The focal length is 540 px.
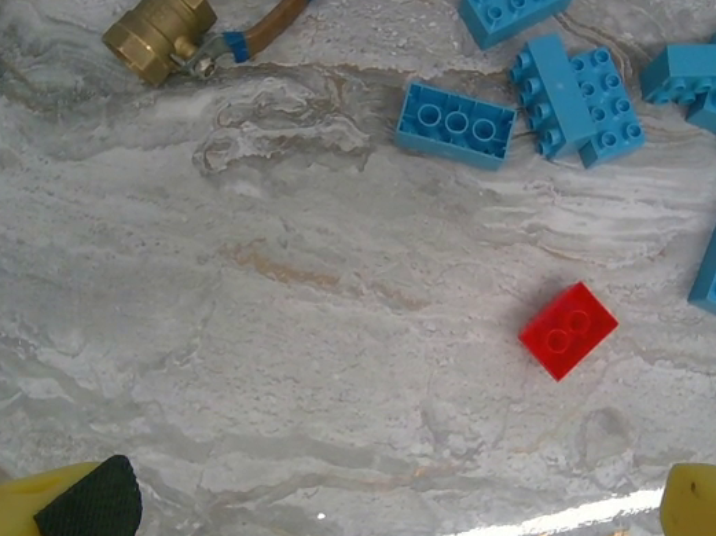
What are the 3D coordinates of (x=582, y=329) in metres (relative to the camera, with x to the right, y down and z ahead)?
(0.123, 0.033, 0.288)

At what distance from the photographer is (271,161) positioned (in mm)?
327

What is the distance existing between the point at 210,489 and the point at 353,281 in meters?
0.14

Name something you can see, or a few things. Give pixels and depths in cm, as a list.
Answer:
- blue-tipped handle [274,25]: 32.6 cm

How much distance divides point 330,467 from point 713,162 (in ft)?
0.97

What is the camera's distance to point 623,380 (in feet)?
0.99

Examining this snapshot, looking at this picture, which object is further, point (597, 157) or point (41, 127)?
point (41, 127)

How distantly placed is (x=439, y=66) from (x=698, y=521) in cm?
30.5

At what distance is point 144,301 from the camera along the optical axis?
314 millimetres

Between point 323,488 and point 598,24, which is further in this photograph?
point 598,24

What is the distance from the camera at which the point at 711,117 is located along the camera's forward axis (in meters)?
0.31

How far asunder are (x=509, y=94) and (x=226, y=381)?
24.1 cm

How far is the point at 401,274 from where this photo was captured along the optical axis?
0.32m

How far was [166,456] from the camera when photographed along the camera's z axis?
0.30 metres

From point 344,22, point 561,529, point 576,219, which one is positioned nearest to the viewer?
point 561,529

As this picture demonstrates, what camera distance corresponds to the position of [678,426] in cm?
29.9

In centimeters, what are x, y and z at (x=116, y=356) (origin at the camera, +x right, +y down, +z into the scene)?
(-13.7, 5.0, 31.0)

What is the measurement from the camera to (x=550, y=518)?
0.29 metres
